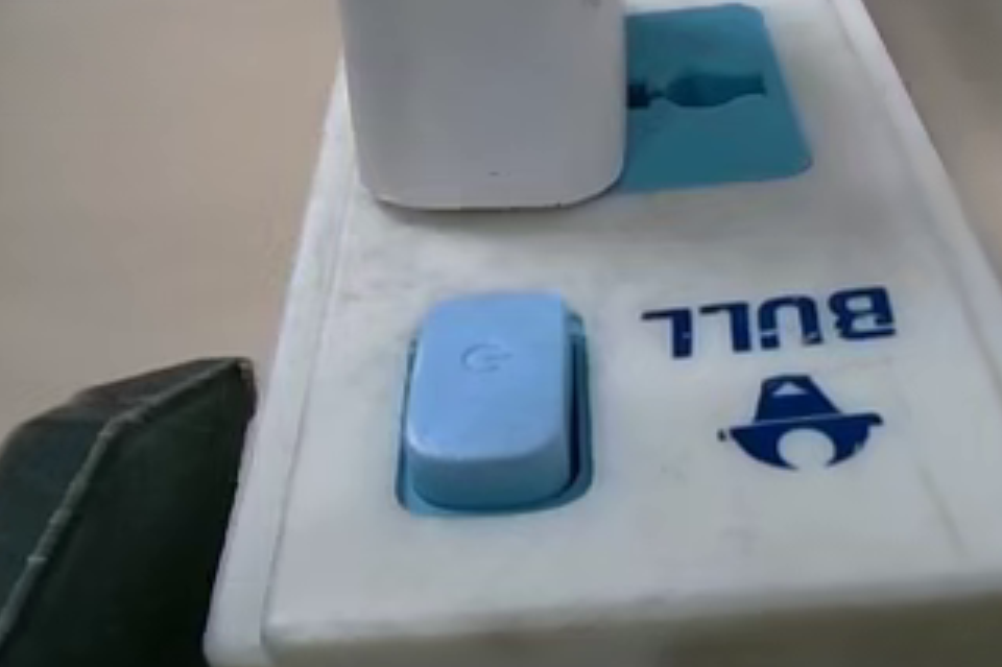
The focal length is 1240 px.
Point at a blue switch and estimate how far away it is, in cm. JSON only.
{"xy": [493, 405], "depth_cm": 7.9}
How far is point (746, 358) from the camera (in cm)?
8.6
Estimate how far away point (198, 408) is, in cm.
9.1
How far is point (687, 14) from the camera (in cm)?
12.6
